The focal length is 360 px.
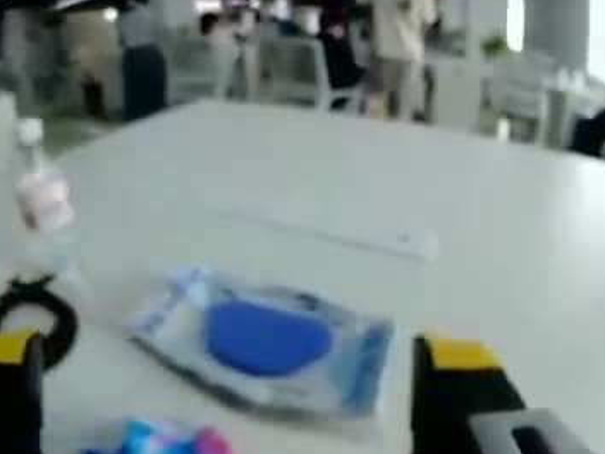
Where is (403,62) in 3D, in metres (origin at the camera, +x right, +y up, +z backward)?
(0.774, 1.137, -2.386)

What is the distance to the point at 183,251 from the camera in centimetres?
40.9

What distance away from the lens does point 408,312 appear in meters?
0.347

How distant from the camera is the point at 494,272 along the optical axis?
39.8cm

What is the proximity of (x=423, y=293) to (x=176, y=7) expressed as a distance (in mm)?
5554

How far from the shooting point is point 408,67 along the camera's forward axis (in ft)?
7.903

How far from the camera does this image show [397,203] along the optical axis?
21.26 inches

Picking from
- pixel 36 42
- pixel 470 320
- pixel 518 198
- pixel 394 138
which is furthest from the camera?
pixel 36 42

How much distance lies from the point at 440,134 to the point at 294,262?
62.7cm

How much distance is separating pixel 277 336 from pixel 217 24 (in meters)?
3.117

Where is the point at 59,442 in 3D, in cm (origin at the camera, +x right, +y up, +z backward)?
(-16.1, -16.7, -18.8)

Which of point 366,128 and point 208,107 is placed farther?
point 208,107

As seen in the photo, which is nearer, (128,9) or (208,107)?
(208,107)

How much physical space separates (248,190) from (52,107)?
5.059 meters

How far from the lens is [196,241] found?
16.90 inches

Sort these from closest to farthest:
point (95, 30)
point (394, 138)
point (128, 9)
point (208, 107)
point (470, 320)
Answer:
point (470, 320)
point (394, 138)
point (208, 107)
point (128, 9)
point (95, 30)

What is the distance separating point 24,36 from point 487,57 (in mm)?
5761

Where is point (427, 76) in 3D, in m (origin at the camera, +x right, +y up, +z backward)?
(1.086, 1.186, -2.735)

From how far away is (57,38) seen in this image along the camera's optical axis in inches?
151.57

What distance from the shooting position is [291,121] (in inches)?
35.69

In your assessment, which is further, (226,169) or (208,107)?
(208,107)

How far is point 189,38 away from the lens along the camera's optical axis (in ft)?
8.384

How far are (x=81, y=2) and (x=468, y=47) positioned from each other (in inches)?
226.56
